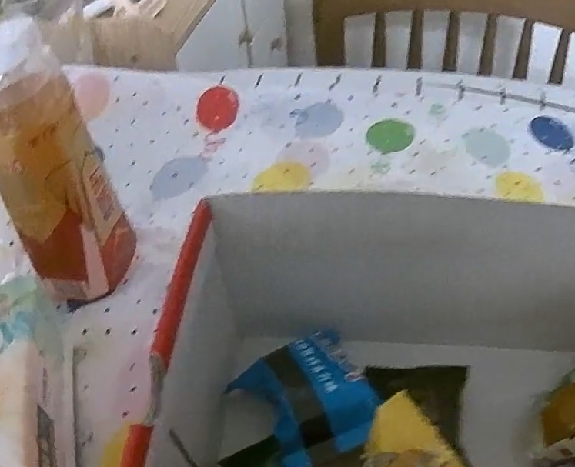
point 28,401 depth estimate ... 24 cm
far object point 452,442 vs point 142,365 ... point 142,365
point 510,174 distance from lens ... 41 cm
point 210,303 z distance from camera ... 27 cm
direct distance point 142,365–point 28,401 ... 9 cm
